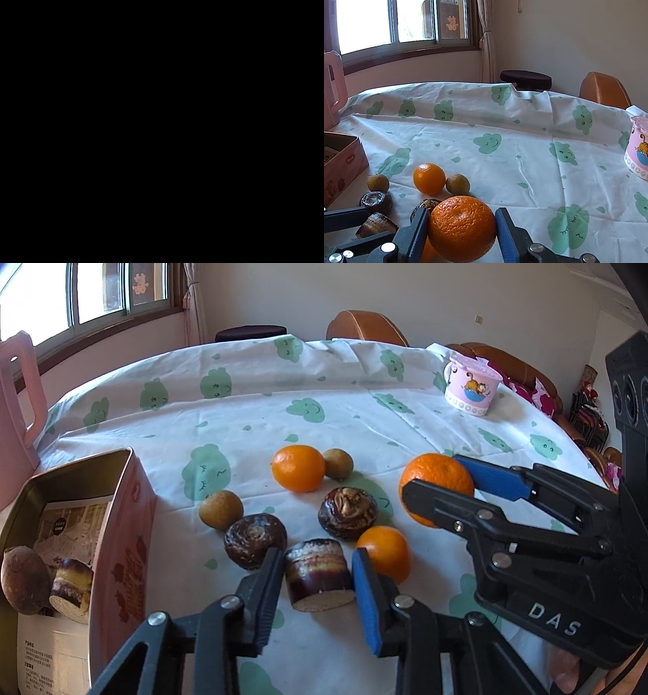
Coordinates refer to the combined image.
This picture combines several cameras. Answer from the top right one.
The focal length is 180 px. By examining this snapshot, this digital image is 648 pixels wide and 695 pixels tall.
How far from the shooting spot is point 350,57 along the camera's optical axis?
0.953 meters

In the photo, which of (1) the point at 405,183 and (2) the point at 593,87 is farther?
(2) the point at 593,87

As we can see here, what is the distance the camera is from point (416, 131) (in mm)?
327

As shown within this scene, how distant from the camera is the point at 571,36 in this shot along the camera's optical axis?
190.9cm

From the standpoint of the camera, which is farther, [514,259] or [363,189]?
[363,189]

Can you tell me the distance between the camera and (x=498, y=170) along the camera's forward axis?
0.769ft

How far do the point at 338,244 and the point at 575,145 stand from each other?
0.374m

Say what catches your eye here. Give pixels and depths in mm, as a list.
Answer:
- big orange (462, 228): 92 mm

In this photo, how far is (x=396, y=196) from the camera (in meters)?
0.184

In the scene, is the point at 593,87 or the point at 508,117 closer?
the point at 508,117

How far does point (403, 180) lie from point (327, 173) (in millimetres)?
104

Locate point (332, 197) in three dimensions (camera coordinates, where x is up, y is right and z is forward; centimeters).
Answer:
(-7.6, -19.5, 16.2)

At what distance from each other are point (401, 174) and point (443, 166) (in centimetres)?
5.8

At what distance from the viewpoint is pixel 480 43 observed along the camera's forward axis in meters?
2.175

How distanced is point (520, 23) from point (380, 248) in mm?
2612

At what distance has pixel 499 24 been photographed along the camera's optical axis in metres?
2.230

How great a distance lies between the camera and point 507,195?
19.5cm

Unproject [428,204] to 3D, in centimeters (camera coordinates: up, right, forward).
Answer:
(-6.5, -5.2, 15.1)
